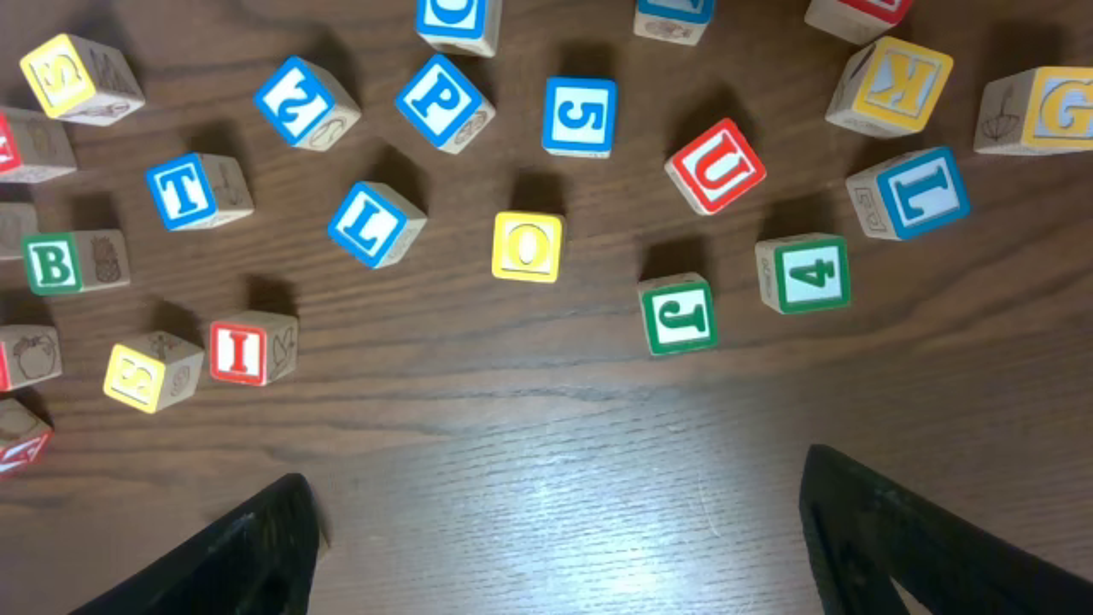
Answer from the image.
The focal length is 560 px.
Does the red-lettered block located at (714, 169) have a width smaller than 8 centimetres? yep
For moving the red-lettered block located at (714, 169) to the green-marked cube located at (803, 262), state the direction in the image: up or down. down
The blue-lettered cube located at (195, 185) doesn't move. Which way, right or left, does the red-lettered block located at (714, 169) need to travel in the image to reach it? left
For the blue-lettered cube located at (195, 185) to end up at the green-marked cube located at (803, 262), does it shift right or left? right
